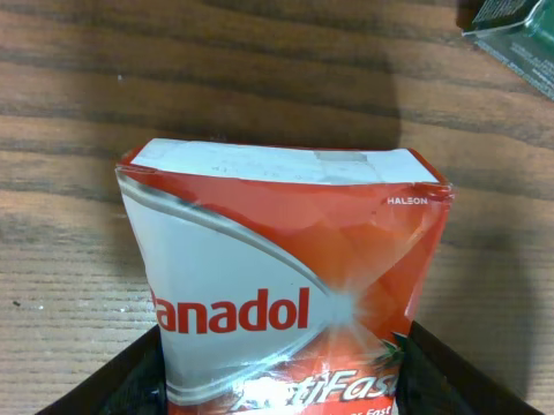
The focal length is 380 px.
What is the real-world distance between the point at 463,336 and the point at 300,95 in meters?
0.104

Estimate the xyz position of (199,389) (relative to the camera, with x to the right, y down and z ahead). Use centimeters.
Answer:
(-1.5, 3.6, 7.4)

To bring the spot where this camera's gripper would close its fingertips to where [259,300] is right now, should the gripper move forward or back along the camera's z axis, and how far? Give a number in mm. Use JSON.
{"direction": "back", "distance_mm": 25}

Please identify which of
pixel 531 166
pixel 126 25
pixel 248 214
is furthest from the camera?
pixel 531 166

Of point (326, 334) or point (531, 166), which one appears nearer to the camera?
point (326, 334)

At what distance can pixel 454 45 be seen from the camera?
10.2cm

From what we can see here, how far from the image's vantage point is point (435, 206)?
7.0 cm

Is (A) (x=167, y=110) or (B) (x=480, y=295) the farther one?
(B) (x=480, y=295)

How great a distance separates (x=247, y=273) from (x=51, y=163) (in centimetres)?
6.9

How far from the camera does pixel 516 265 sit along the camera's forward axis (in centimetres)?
12.7

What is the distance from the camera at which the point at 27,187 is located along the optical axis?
10.2 cm

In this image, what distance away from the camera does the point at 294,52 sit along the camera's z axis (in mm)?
98

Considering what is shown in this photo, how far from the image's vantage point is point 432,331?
0.132 metres

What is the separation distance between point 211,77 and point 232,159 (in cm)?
3.6

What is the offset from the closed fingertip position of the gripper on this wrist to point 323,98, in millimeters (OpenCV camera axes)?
(13, -64, 7)

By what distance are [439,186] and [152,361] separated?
0.067m

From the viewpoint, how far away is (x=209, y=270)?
68 mm

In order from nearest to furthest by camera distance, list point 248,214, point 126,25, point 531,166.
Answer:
point 248,214
point 126,25
point 531,166

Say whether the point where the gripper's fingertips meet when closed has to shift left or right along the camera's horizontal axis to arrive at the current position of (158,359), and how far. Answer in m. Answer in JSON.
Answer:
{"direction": "left", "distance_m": 0.025}

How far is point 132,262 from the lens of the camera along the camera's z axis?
0.113 metres

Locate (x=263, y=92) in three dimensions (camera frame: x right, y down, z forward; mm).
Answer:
(-4, -31, 101)

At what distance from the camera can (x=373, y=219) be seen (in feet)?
0.225

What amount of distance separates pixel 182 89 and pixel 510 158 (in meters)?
0.099

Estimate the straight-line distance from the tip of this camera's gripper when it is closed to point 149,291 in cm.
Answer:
4.5

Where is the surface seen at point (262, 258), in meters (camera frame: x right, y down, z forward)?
(-0.003, 0.009, 0.068)

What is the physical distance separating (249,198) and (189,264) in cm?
1.6

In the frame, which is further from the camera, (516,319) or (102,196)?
(516,319)
